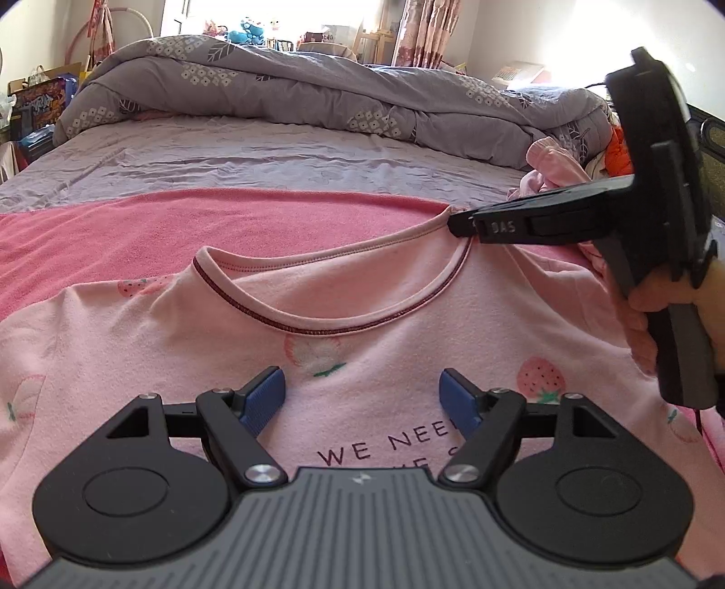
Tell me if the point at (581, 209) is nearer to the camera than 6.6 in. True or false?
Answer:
True
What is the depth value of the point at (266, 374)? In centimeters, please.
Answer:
Approximately 13.4 cm
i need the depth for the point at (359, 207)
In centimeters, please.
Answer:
Approximately 37.0 cm
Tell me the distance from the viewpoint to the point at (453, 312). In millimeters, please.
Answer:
Approximately 192 mm
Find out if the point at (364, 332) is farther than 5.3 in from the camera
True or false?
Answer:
True
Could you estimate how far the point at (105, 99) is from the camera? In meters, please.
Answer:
Approximately 0.560 m
